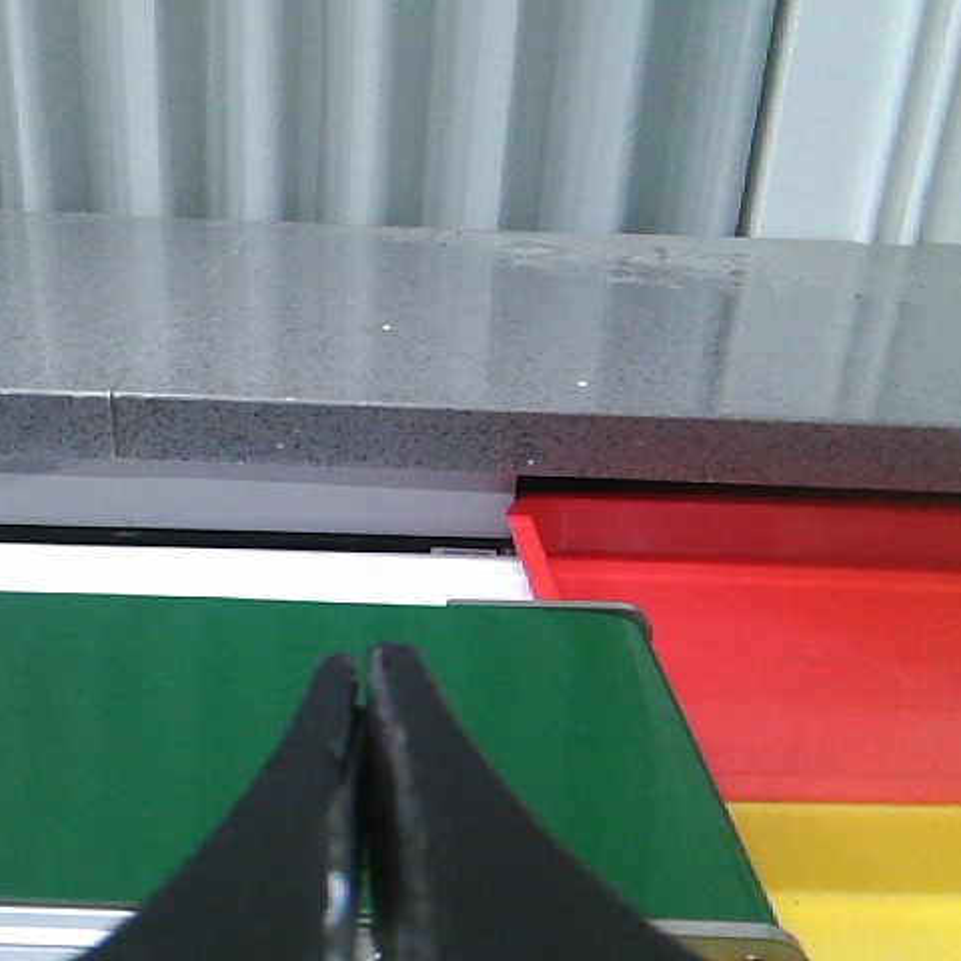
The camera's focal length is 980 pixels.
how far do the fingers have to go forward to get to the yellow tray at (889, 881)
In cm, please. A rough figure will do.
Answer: Only counting the approach direction, the yellow tray at (889, 881) is forward of the fingertip plane by 17 centimetres.
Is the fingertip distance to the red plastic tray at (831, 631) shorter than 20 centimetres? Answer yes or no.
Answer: no
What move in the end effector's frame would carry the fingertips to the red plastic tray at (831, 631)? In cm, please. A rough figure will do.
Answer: Using the gripper's own axes, the move from the fingertips to the red plastic tray at (831, 631) is 23 centimetres right, 19 centimetres down and 34 centimetres forward.
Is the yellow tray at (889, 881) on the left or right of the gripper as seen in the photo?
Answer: Relative to my fingers, the yellow tray at (889, 881) is on my right.
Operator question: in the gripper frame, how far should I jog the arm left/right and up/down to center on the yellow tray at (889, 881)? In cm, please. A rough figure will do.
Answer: The alignment correction needed for the yellow tray at (889, 881) in the gripper frame is 18 centimetres right and 18 centimetres down.
